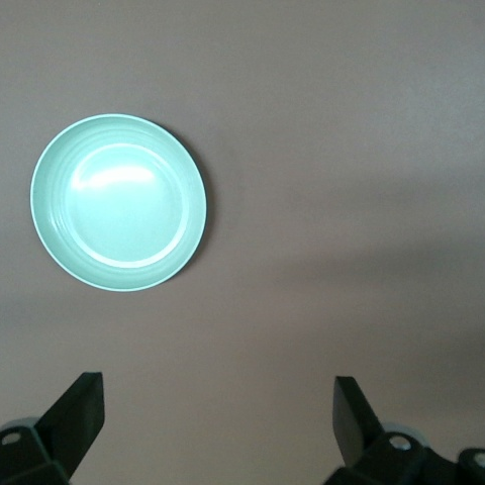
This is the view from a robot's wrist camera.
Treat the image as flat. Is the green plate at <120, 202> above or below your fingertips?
above
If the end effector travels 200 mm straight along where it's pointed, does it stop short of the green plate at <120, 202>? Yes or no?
yes
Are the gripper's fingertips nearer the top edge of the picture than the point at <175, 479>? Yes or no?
yes
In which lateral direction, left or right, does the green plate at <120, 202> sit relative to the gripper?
left
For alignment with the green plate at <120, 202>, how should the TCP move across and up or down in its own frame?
135 mm left and 88 mm up
